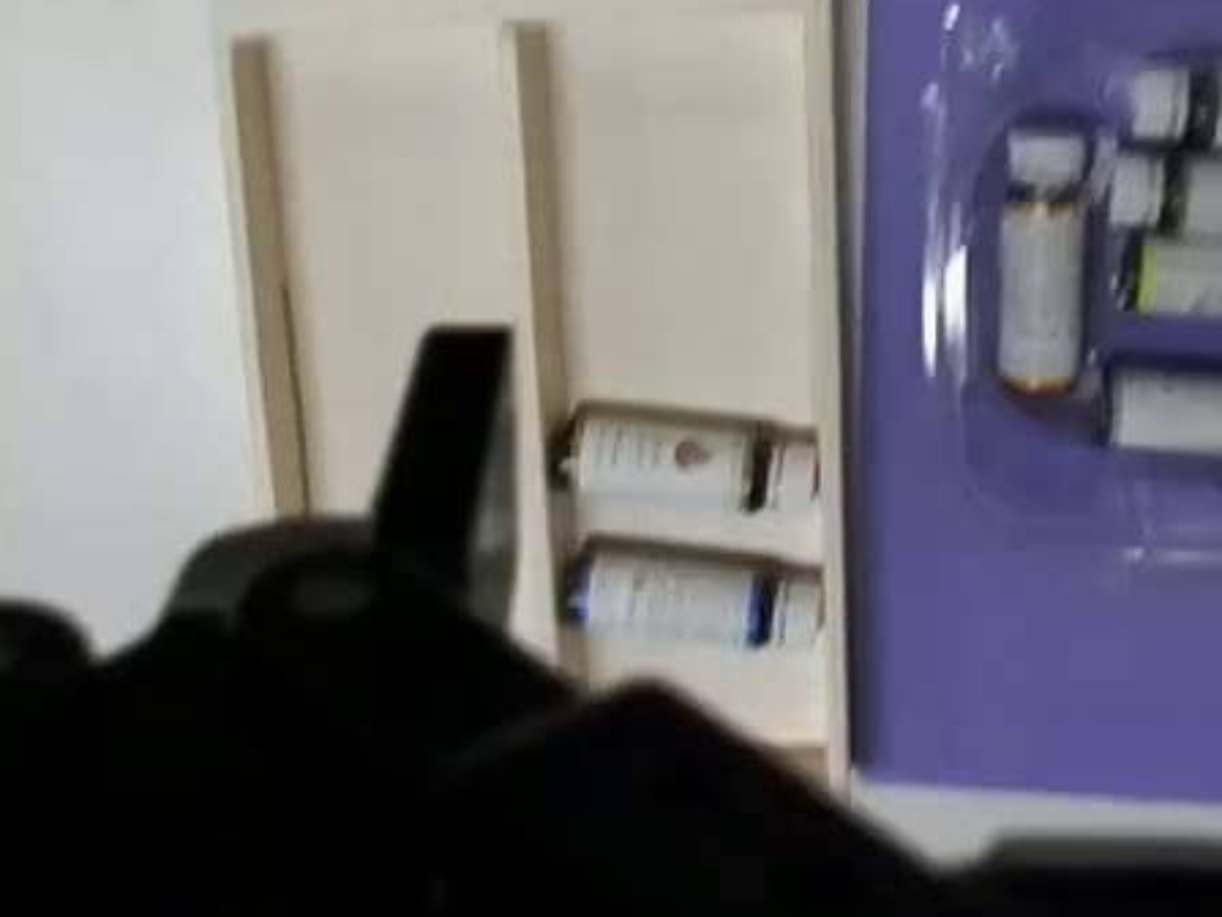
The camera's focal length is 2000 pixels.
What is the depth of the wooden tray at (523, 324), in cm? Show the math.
Real size ~ 18.9 cm
Edge pixels: (246, 329), (846, 320)
Size in the image = sqrt((846 - 246)**2 + (329 - 320)**2) = 600 px
Depth = focal length * real size / size in the image = 2000 * 18.9 / 600 = 63.0 cm
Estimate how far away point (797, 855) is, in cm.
8.7
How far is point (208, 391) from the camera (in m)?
0.648
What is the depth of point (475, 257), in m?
0.625
